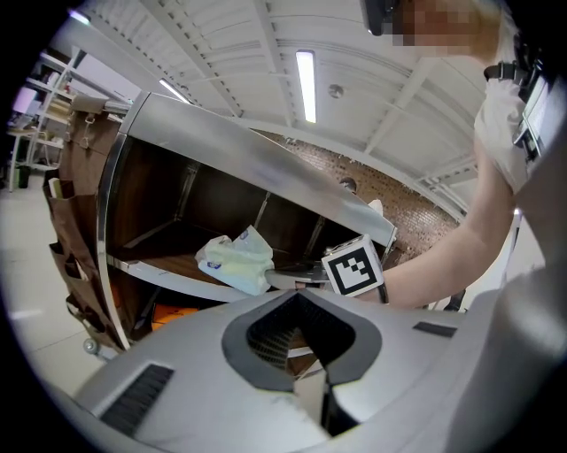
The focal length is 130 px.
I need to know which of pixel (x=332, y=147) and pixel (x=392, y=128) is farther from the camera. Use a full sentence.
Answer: Of pixel (x=332, y=147) and pixel (x=392, y=128), the one with the larger depth is pixel (x=332, y=147).
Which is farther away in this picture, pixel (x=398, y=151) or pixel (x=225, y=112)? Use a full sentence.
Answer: When pixel (x=398, y=151) and pixel (x=225, y=112) are compared by camera distance, the farther is pixel (x=225, y=112).
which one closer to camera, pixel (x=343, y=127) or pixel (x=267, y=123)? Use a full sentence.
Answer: Of pixel (x=343, y=127) and pixel (x=267, y=123), the camera is closer to pixel (x=343, y=127).
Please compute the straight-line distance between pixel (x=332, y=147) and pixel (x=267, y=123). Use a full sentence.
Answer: The distance separating pixel (x=332, y=147) and pixel (x=267, y=123) is roughly 1.50 m.
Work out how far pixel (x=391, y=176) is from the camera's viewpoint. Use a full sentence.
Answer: From where the picture was taken, pixel (x=391, y=176) is about 2.09 m away.
